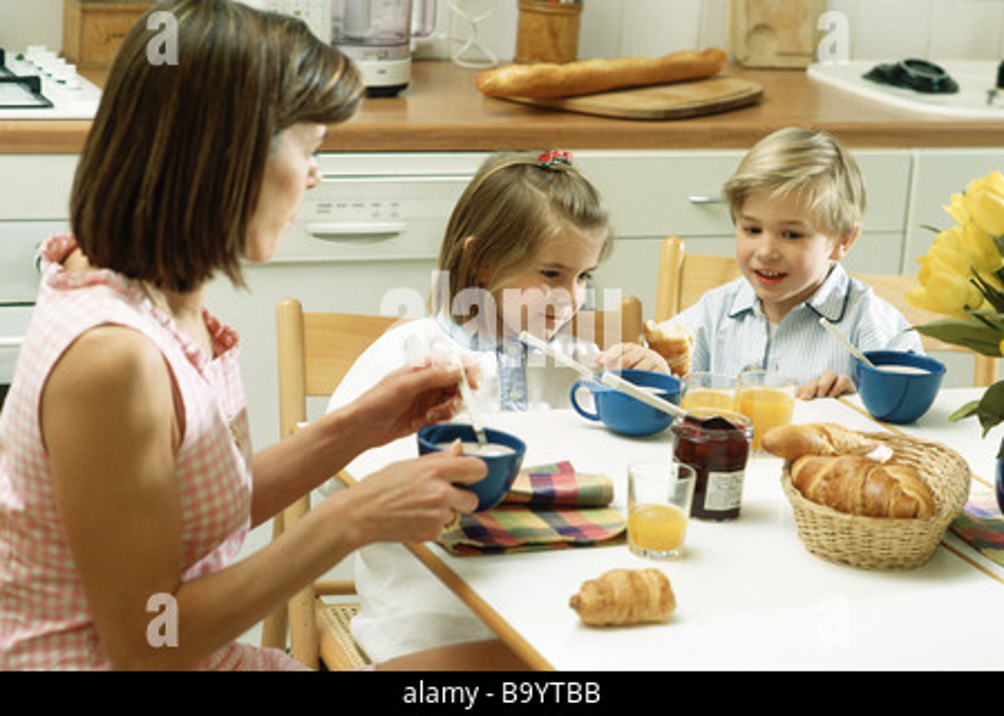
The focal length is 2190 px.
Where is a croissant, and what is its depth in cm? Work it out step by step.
Location: (862, 486)
Opposite edges: (792, 473), (933, 500)
Size in pixels = sqrt((933 - 792)**2 + (500 - 473)**2) = 144 px
Real size ~ 16.8 cm
Distance from the camera = focal length * real size / size in pixels = 2190 * 16.8 / 144 = 255.5 cm
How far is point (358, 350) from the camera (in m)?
3.41
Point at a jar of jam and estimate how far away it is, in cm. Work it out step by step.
Location: (714, 462)
Opposite edges: (709, 410), (721, 517)
Size in pixels = sqrt((721 - 709)**2 + (517 - 410)**2) = 108 px
Real size ~ 13.3 cm
Distance from the camera = focal length * real size / size in pixels = 2190 * 13.3 / 108 = 269.7 cm
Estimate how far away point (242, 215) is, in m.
2.45
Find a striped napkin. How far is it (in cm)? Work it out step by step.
Location: (542, 515)
Opposite edges: (439, 540), (611, 497)
Size in pixels = sqrt((611 - 439)**2 + (540 - 497)**2) = 177 px
Real size ~ 21.6 cm
Distance from the camera = focal length * real size / size in pixels = 2190 * 21.6 / 177 = 267.3 cm
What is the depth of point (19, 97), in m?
4.01
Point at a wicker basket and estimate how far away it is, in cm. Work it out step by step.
Location: (886, 531)
Opposite edges: (806, 547), (969, 477)
Size in pixels = sqrt((969 - 806)**2 + (547 - 477)**2) = 177 px
Real size ~ 20.8 cm
Distance from the camera = focal length * real size / size in pixels = 2190 * 20.8 / 177 = 257.4 cm
